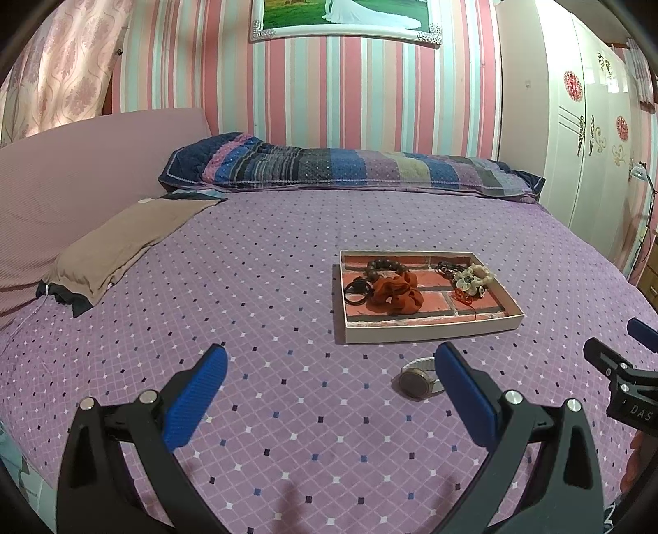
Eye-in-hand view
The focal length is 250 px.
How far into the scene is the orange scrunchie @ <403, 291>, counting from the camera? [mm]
roughly 407 mm
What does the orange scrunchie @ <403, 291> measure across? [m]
roughly 0.087 m
